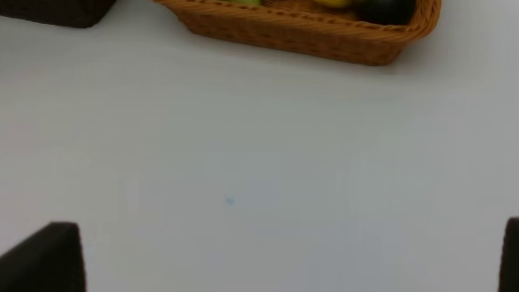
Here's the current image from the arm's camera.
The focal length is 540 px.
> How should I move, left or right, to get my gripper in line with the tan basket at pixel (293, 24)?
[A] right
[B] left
A
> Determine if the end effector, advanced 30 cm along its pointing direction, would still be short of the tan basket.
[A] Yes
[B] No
A
